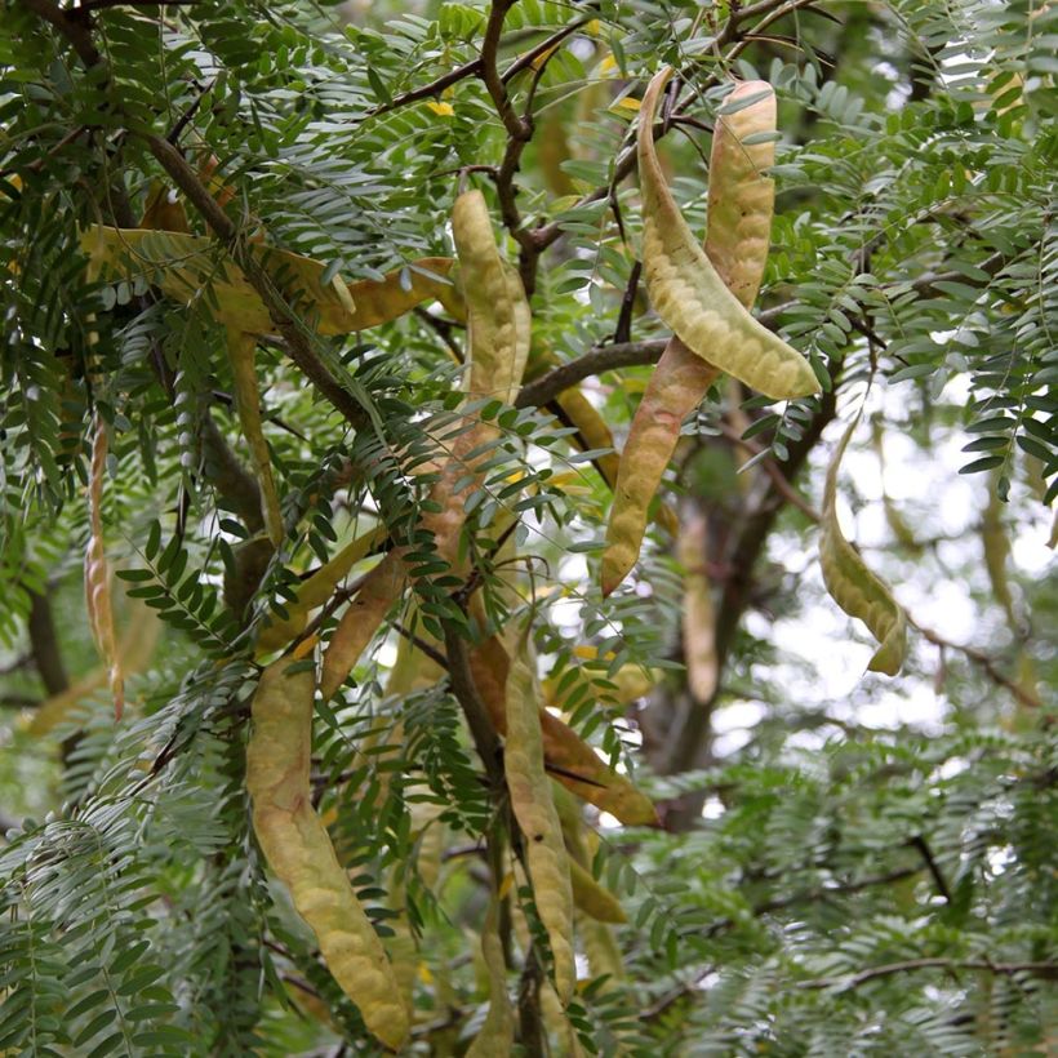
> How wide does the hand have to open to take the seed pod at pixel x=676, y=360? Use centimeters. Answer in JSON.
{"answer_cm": 3.0}
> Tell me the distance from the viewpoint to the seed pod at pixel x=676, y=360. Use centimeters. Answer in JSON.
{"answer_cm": 75.2}
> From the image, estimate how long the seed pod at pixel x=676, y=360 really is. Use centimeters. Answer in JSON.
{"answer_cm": 19.0}
